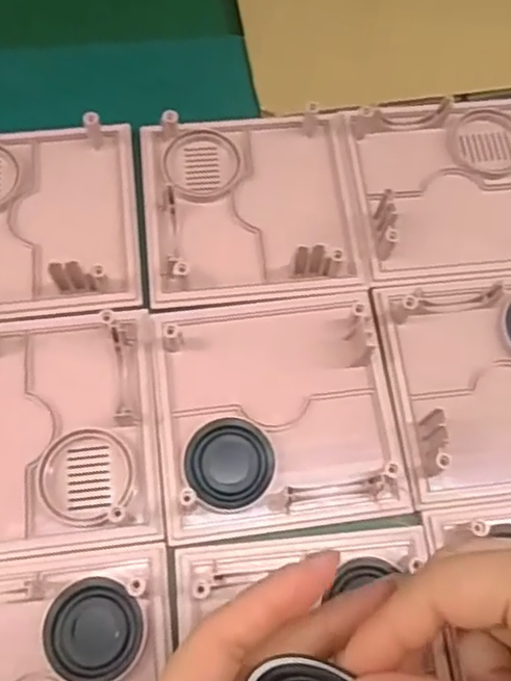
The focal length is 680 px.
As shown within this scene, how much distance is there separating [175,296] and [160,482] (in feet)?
0.296

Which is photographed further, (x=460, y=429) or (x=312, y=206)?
(x=312, y=206)

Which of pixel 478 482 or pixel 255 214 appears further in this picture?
pixel 255 214

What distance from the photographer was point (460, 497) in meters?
0.303

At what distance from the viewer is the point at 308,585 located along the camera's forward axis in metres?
0.210

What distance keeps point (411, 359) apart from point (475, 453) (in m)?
0.052

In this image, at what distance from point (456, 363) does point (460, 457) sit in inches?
1.77

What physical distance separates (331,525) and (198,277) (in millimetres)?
134

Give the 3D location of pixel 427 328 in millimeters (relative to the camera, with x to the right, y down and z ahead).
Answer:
(83, -6, 329)

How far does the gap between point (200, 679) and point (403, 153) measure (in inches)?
10.90

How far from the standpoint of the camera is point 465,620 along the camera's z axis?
18.5 centimetres

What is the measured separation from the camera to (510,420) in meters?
0.316

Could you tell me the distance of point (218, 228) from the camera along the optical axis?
343 mm

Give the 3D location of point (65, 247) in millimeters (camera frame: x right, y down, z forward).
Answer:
(-95, -46, 338)

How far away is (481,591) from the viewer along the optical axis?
183 millimetres

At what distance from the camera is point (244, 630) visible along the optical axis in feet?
0.671

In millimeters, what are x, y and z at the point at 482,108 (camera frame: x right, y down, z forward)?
(125, -128, 372)

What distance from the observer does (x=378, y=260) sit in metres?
0.341

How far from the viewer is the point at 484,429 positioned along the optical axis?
313 mm

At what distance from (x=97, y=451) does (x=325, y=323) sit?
122mm
